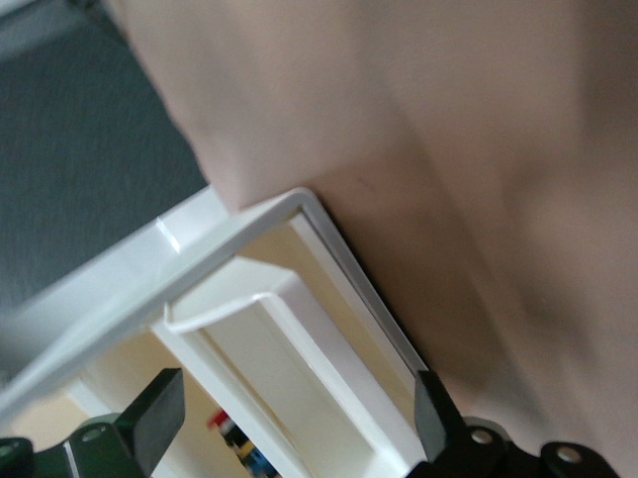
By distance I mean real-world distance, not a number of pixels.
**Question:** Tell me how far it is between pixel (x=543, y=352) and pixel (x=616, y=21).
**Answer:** 16.3 centimetres

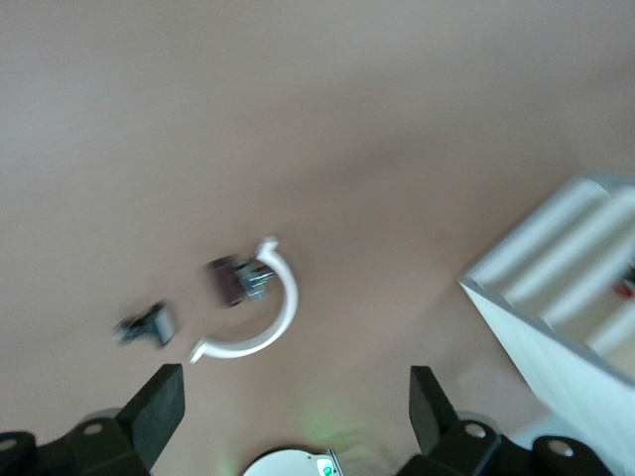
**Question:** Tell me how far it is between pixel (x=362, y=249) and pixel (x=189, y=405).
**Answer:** 34.7 centimetres

